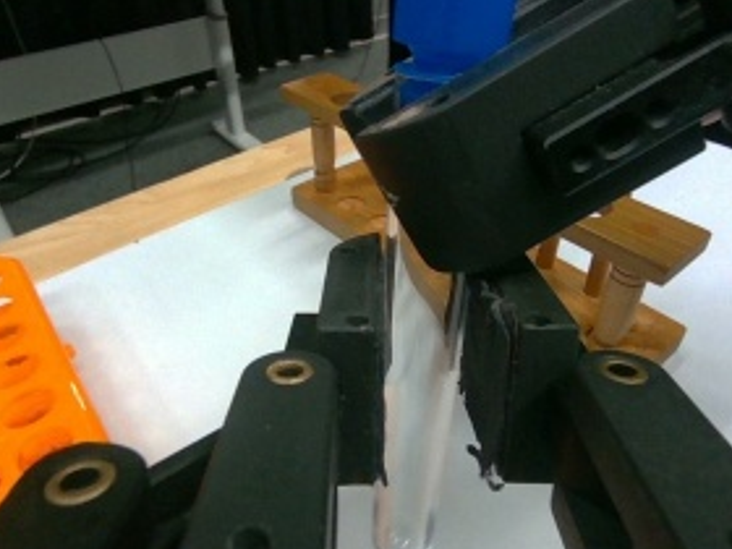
Query: What distance separates the blue cap at (453, 11) from the camera? Reply in plain English.
Result: Somewhere near 69 mm.
Query: Give me the range from the camera to the spot at pixel (103, 377). Reply in plain English.
Result: It's roughly 277 mm from the lens.
Query: Is the spot at pixel (492, 61) at a shallower depth than the spot at pixel (652, 186)?
Result: Yes.
Query: Determine the distance from the spot at pixel (652, 186) to the blue cap at (453, 11). Reply in plain English.
Result: The distance is about 385 mm.
